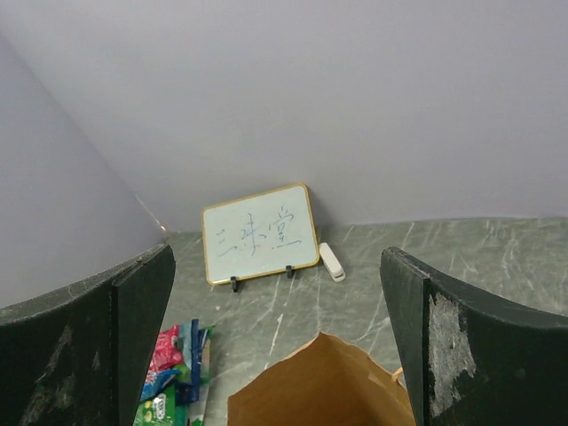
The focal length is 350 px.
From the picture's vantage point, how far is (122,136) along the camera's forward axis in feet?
3.046

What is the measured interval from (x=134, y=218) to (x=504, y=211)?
1.015m

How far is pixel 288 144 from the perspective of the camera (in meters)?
0.807

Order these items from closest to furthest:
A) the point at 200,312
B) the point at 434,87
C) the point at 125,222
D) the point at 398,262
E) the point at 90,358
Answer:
the point at 90,358 < the point at 398,262 < the point at 434,87 < the point at 200,312 < the point at 125,222

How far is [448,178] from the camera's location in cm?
75.3

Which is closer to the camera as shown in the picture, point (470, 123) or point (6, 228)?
point (470, 123)

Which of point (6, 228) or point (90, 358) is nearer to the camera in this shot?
point (90, 358)

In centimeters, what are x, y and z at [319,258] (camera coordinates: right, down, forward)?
(7.0, 11.5, 83.3)

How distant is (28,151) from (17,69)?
0.192 metres

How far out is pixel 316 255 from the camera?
0.833m

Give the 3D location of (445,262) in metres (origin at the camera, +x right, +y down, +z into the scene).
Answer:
(0.330, 0.111, 0.743)

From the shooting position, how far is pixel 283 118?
0.763 metres

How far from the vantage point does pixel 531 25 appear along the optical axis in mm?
515

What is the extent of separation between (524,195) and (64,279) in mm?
1097

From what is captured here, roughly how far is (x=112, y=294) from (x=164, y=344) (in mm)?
685

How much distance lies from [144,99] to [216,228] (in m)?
0.361

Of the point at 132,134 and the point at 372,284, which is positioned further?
the point at 132,134

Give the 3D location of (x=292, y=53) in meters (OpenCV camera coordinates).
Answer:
(0.003, -0.295, 0.653)

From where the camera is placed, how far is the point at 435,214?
0.830m

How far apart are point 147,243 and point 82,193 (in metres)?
0.265

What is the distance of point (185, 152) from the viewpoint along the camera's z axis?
91.3cm

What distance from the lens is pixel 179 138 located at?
2.900 feet

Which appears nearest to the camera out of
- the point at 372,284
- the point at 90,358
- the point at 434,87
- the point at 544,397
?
the point at 544,397
